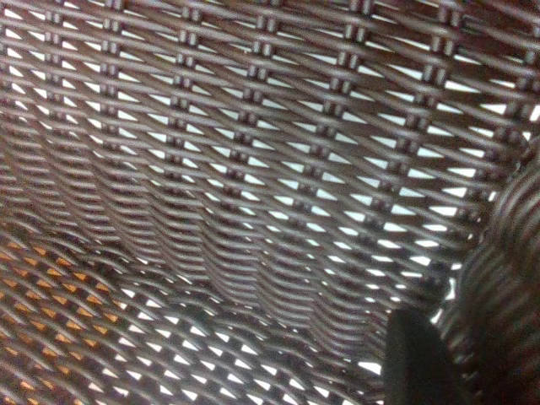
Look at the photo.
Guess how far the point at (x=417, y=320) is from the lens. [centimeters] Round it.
12cm from the camera.
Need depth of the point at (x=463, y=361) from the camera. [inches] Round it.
It's 5in away.
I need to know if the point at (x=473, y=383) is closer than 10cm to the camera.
Nope.
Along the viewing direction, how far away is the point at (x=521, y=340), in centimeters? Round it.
Close to 12cm.
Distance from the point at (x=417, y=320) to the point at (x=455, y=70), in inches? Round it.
It's about 3in.
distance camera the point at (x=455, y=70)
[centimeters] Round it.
14cm or so.
